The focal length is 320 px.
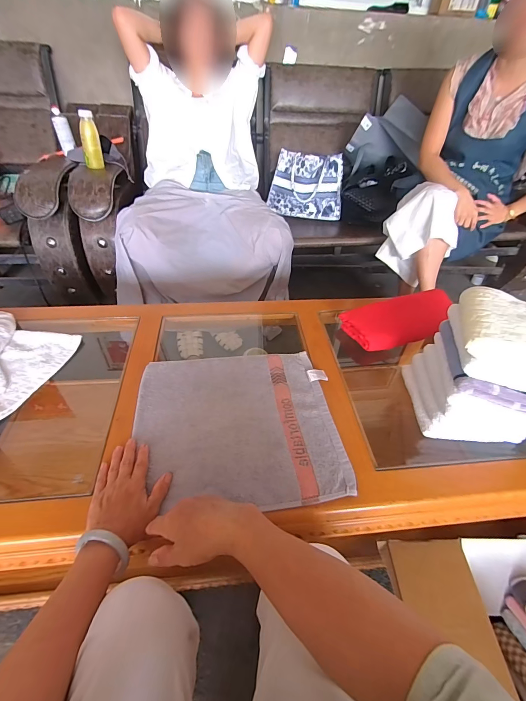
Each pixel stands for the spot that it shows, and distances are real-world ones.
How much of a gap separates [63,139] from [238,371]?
1.238m

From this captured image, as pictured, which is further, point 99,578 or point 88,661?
point 99,578

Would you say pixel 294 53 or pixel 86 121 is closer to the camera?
pixel 86 121

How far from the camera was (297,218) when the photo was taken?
148.2 centimetres

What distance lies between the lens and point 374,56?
149.5cm

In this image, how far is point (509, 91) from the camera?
3.307 ft

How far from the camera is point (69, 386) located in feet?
3.430

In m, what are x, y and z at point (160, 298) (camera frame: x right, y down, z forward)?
(-0.381, -0.192, 1.204)

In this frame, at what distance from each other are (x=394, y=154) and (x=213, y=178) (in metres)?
0.799

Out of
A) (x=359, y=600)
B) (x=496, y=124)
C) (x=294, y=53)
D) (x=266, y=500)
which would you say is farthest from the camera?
(x=294, y=53)

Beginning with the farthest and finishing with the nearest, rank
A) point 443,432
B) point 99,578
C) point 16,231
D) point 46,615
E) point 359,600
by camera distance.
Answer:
point 16,231 > point 443,432 > point 99,578 > point 46,615 > point 359,600

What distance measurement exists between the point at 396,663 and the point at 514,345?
1.385 ft

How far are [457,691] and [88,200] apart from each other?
1310 mm

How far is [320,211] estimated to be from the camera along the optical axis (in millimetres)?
1437

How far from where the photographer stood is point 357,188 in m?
1.394

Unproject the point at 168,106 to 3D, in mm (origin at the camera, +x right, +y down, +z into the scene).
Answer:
(-377, -973, 1292)

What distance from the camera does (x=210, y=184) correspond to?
4.092 ft

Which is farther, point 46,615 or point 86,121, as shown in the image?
point 86,121

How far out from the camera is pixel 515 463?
57.3cm

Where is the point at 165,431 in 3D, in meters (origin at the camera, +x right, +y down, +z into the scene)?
(-0.174, 0.144, 0.578)

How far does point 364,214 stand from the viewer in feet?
4.763

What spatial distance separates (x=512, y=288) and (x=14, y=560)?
201.6 centimetres

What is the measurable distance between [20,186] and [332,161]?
1.156 meters
